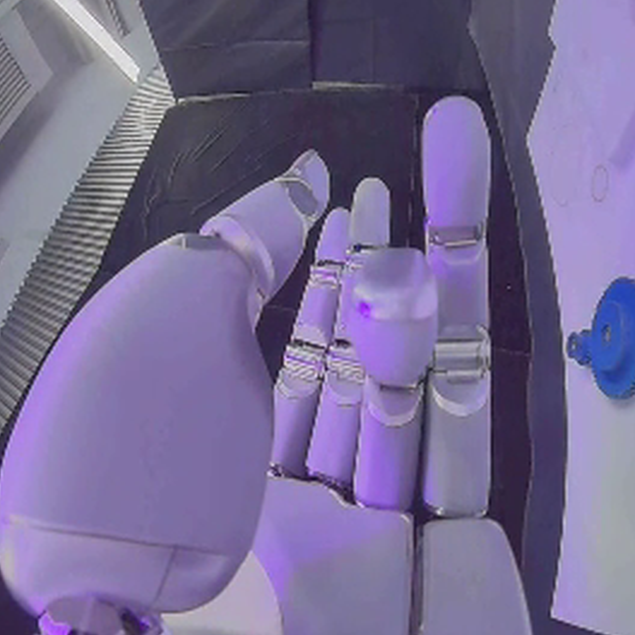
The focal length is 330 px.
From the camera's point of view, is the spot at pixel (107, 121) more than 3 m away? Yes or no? No
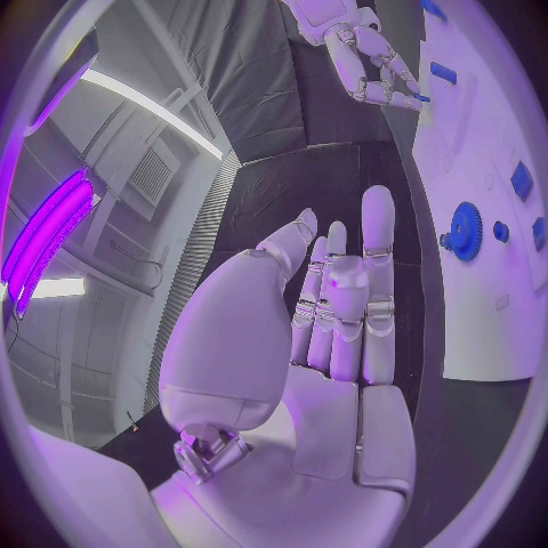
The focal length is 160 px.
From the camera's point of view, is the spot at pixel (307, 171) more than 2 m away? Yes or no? No
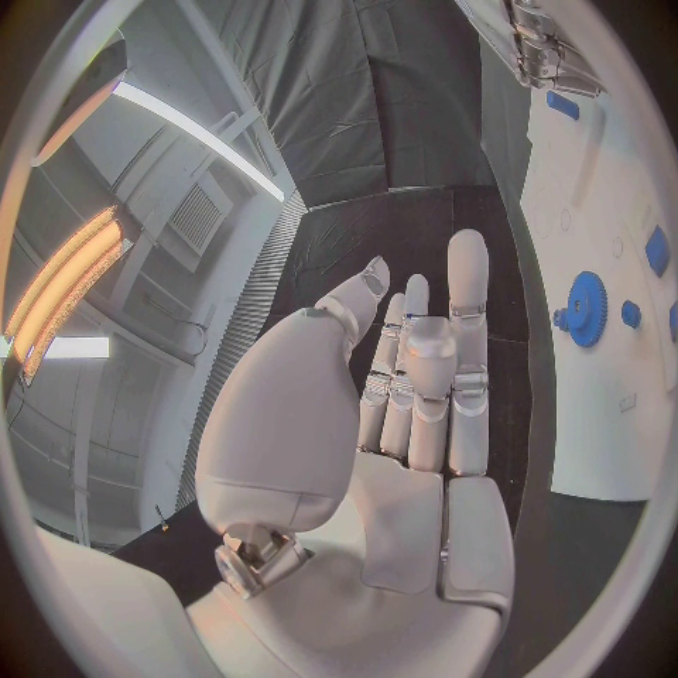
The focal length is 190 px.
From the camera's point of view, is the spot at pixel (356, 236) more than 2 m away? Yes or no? No
